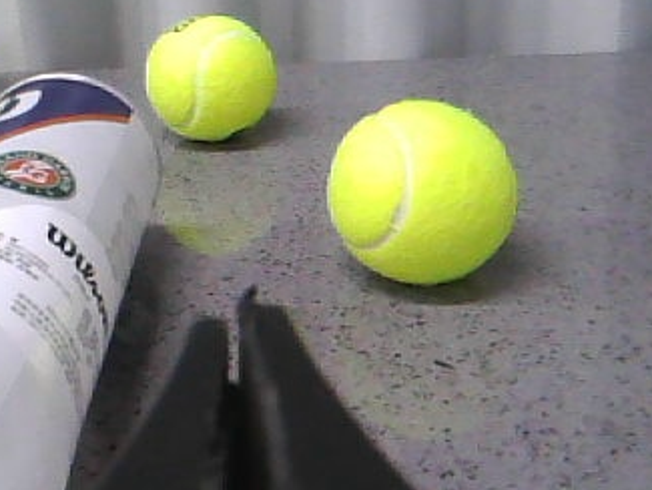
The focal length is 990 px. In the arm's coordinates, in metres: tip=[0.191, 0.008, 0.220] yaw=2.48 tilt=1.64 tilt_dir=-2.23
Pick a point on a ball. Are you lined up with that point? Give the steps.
Ball: pixel (424, 191)
Where the gripper would land, going straight down: below the picture
Gap right in the picture ~ 0.058 m
Gap up in the picture ~ 0.206 m
Picture right, in the arm's axes = (cos(yaw), sin(yaw)) = (cos(2.48), sin(2.48)) = (-0.789, 0.614)
Picture up, in the arm's axes = (-sin(yaw), cos(yaw)) = (-0.614, -0.789)
Move = gap right * picture right + gap up * picture up = 0.058 * (-0.789, 0.614) + 0.206 * (-0.614, -0.789) = (-0.172, -0.127) m
Target = tip + move = (0.191, 0.008) + (-0.172, -0.127) = (0.019, -0.119) m
Length of the move = sqrt((-0.172)**2 + (-0.127)**2) = 0.214 m
Lined up (within 0.02 m)? 0.214 >= 0.02, so no
